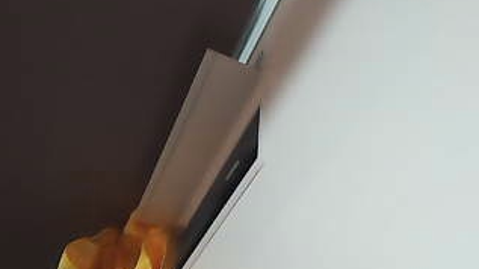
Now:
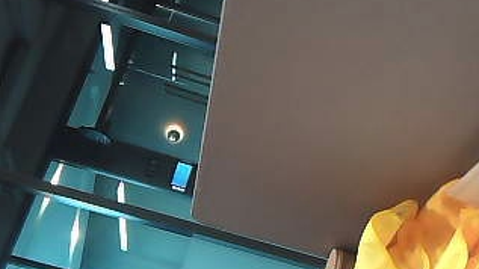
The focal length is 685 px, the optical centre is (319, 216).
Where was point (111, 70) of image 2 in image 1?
out of view
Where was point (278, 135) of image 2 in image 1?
out of view
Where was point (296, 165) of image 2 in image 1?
out of view
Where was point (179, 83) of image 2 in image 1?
out of view
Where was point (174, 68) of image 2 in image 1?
out of view
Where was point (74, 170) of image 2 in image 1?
out of view
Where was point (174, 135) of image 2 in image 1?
out of view
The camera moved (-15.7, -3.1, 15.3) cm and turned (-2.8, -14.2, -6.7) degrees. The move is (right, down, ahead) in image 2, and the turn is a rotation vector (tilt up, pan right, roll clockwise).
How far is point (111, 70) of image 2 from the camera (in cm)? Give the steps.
Match in image 1: out of view, so can't triangulate
Depth by eye ≈ 518.1 cm
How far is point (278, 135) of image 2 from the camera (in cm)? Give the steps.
Match in image 1: out of view, so can't triangulate
Depth by eye ≈ 79.3 cm
